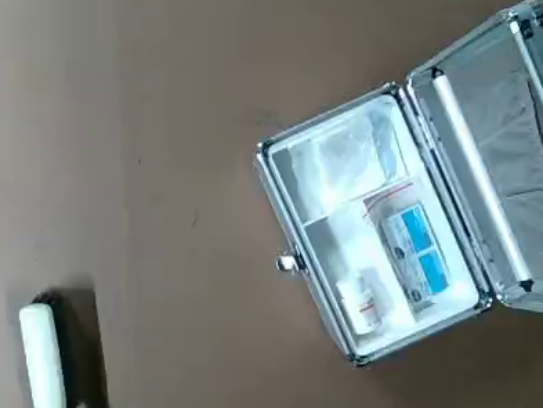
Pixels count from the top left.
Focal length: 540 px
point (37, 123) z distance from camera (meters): 0.639
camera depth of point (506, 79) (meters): 0.458
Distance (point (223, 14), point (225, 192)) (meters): 0.215
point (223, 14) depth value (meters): 0.658
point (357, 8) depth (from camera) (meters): 0.670
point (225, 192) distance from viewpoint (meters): 0.653
